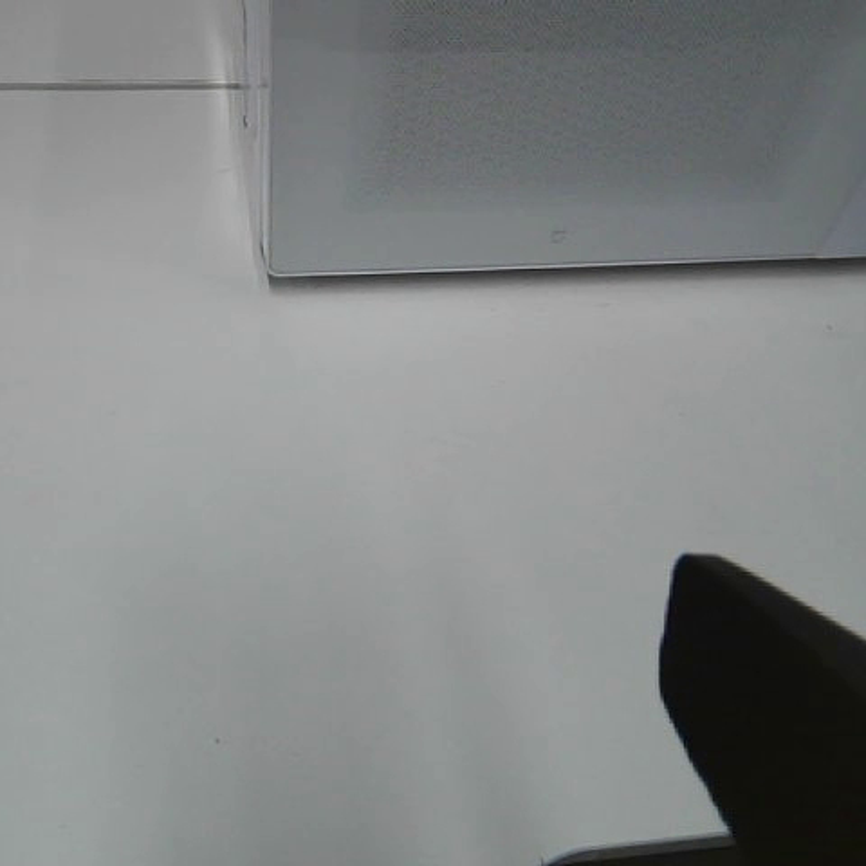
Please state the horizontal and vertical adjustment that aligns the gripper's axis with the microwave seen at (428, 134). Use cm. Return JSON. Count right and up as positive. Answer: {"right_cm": 6.5, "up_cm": 3.4}
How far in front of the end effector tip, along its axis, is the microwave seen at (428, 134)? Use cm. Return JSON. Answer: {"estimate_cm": 37.9}
